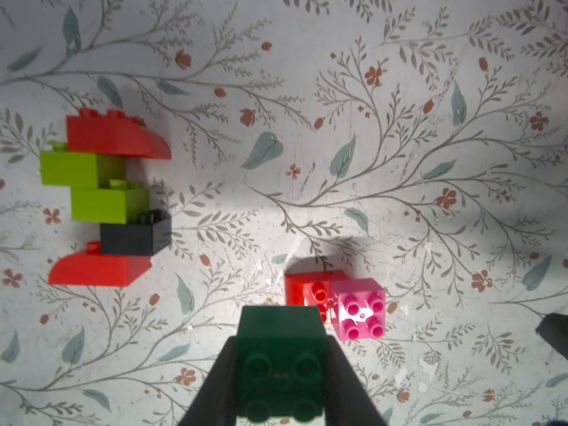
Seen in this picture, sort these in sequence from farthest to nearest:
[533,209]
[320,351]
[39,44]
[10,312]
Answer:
[533,209], [10,312], [39,44], [320,351]

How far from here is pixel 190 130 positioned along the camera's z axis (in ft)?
0.551

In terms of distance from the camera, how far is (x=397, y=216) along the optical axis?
19.1cm

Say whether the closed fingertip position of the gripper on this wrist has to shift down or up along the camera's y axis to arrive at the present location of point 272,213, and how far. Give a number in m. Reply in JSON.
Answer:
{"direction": "up", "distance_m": 0.050}

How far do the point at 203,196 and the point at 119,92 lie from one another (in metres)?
0.086

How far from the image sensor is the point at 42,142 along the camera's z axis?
16.0cm

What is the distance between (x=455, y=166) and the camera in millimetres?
190

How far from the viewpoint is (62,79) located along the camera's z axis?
0.512 feet

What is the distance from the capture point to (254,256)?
0.184 meters

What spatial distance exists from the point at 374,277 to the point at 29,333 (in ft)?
0.884

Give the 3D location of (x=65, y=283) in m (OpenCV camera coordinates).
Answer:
(-0.136, 0.041, 0.144)

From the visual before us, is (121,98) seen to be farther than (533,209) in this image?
No

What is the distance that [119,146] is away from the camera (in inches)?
5.43

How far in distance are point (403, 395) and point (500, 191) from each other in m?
0.182

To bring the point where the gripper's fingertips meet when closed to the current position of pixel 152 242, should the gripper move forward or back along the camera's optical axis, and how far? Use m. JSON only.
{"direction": "forward", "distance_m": 0.051}

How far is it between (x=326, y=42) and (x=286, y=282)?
16.6 cm

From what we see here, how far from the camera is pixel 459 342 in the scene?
0.693 feet

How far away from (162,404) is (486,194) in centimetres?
30.9

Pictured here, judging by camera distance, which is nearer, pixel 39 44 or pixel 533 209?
pixel 39 44

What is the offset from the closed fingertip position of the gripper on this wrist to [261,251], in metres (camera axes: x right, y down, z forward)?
(-0.016, -0.022, 0.089)

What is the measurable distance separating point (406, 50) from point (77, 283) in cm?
26.7

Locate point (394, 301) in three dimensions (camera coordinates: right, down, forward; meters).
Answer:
(0.091, 0.069, 0.200)

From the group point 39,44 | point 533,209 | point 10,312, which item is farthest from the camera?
point 533,209

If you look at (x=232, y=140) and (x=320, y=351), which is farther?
(x=232, y=140)

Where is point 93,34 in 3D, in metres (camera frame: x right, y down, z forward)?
(-0.127, -0.111, 0.154)

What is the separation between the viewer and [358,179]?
0.184 metres

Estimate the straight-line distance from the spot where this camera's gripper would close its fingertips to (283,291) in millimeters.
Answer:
95
